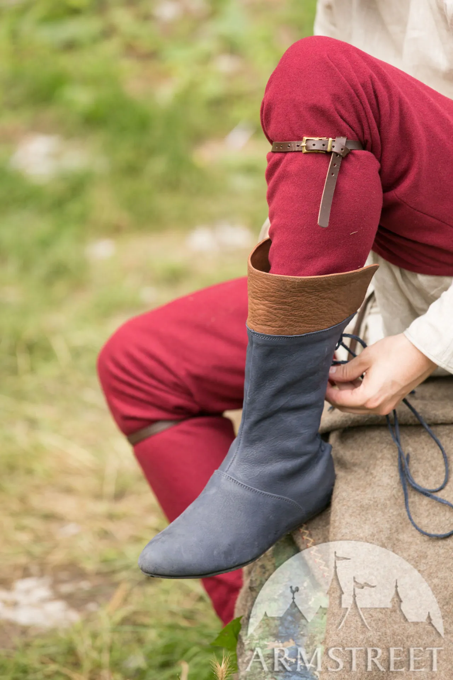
**Distance between the grey leather boot near (269, 427) and the brown leather cuff near (300, 297) please
In metres, please. Roughly is fine.**
0.2

**What's the distance from my viewpoint to the grey leather boot, in metres? Roughly is fine.**
1.4

**Work out how far the brown leather cuff is from the camera's viewpoint. In metres, please. Roughly is fine.**
1.4

**How far back from the lens is the spot at pixel (283, 568), in metres? Roughly is fine.**
1.5

**How far is the spot at pixel (194, 485) from where the picture was taken, in metres? Roughly is fine.**
1.6

**Now find how far the spot at pixel (222, 427) is from the spot at pixel (347, 186). In metres, please. Roughly is fine.**
0.5

